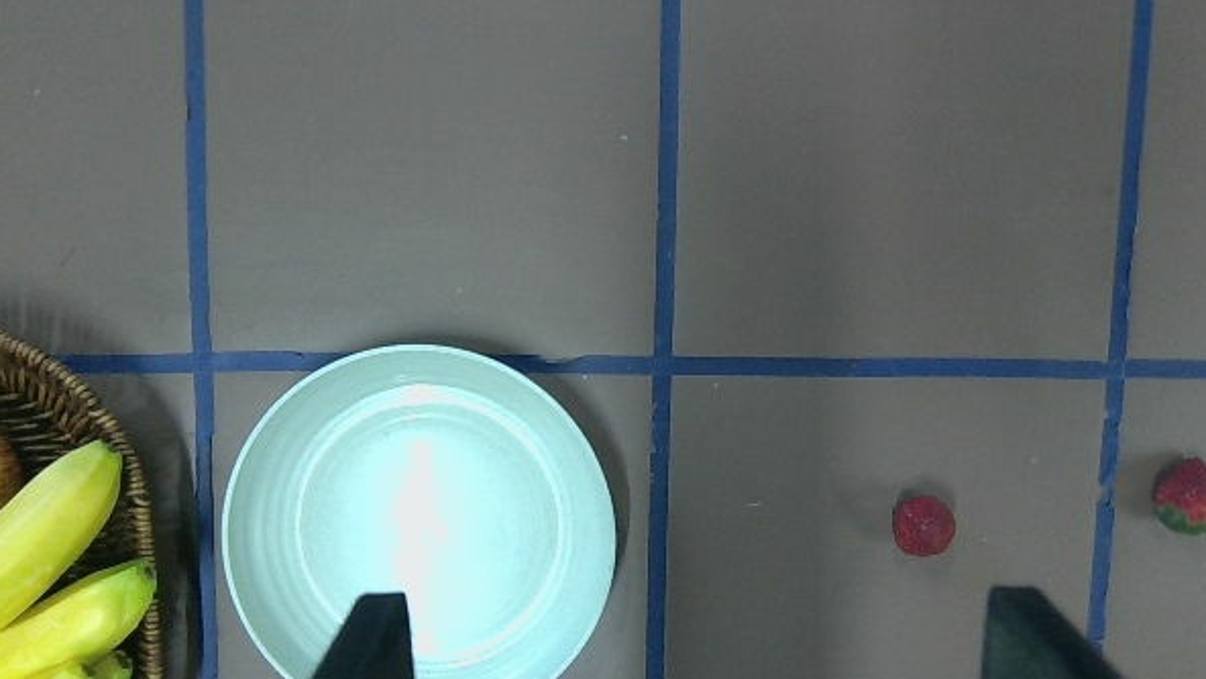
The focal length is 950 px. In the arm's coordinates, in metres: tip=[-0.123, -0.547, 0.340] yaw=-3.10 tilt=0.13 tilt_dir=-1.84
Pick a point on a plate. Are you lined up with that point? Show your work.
Plate: pixel (414, 469)
Where the gripper would land: (640, 398)
Error right in the image ≈ -0.119 m
Error up in the image ≈ -0.035 m
Image right, in the arm's axes = (cos(yaw), sin(yaw)) = (cos(-3.10), sin(-3.10)) = (-0.999, -0.042)
Image up, in the arm's axes = (-sin(yaw), cos(yaw)) = (0.042, -0.999)
Move = error right × image right + error up × image up = -0.119 × (-0.999, -0.042) + (-0.035) × (0.042, -0.999) = (0.117, 0.040) m
New position = tip + move = (-0.123, -0.547) + (0.117, 0.040) = (-0.006, -0.507) m
Distance to move = √(0.117² + 0.040²) = 0.124 m
Lined up (within 0.02 m)? 0.124 ≥ 0.02, so no
